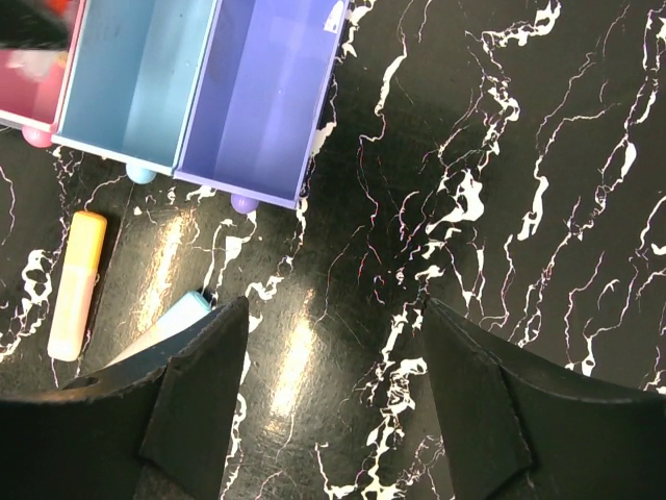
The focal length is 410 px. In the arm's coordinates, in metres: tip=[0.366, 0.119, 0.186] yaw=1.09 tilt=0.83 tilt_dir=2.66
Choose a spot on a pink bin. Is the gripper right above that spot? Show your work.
Pink bin: at (31, 104)
Going straight down, the gripper lands at: (334, 270)
Offset right in the picture ~ -0.229 m
Offset up in the picture ~ 0.129 m
Picture right, in the arm's axes = (cos(yaw), sin(yaw)) = (cos(1.09), sin(1.09)) = (0.462, 0.887)
Picture up, in the arm's axes = (-sin(yaw), cos(yaw)) = (-0.887, 0.462)
Move = offset right * picture right + offset up * picture up = -0.229 * (0.462, 0.887) + 0.129 * (-0.887, 0.462) = (-0.220, -0.144) m
Target = tip + move = (0.366, 0.119) + (-0.220, -0.144) = (0.146, -0.025) m
Distance to move = sqrt((-0.220)**2 + (-0.144)**2) = 0.263 m
Lined up (within 0.02 m)? 0.263 >= 0.02, so no
